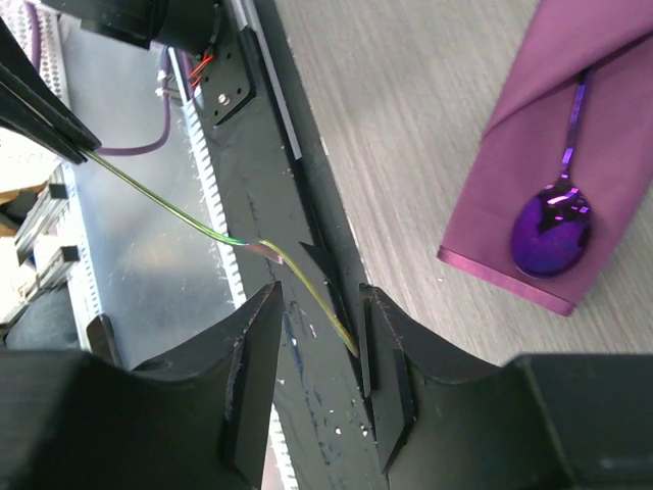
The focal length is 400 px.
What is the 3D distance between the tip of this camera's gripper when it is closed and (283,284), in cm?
23.2

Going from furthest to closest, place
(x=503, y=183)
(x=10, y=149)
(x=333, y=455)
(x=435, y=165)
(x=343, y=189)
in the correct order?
(x=10, y=149)
(x=333, y=455)
(x=343, y=189)
(x=435, y=165)
(x=503, y=183)

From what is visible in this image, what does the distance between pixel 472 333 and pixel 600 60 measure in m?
0.173

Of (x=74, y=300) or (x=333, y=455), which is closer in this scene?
(x=333, y=455)

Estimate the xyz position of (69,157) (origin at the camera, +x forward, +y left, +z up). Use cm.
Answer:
(19.8, 12.9, 4.3)

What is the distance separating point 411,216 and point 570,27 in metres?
0.143

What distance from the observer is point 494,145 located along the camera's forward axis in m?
0.234

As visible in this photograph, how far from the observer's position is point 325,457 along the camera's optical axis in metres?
0.358

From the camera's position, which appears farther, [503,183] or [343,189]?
[343,189]

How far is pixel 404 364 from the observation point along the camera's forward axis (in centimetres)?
7.4

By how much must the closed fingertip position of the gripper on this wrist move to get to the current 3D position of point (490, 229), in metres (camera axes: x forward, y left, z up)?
(0.085, -0.098, 0.027)

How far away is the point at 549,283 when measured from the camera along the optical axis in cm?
21.5

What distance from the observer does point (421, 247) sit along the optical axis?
28.9cm

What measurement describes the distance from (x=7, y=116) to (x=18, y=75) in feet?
0.060

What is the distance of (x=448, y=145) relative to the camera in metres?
0.271

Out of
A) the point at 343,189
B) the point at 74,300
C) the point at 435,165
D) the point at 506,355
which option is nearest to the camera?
the point at 506,355

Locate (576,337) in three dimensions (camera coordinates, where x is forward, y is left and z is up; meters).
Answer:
(0.230, -0.145, -0.054)

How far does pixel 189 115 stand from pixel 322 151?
0.660ft

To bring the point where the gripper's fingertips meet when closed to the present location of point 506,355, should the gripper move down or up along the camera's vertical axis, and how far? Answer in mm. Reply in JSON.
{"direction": "down", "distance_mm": 54}

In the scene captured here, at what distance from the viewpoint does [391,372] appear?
0.265 ft

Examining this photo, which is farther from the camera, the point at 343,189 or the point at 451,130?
the point at 343,189

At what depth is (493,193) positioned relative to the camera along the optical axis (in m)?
0.235

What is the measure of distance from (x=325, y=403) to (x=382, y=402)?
280mm

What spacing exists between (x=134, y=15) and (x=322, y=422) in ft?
1.250

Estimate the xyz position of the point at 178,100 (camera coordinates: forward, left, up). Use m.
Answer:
(0.467, 0.176, 0.169)

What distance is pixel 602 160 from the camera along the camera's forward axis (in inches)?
8.13

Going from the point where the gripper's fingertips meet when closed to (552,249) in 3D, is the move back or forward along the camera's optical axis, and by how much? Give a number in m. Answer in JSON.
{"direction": "forward", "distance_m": 0.059}
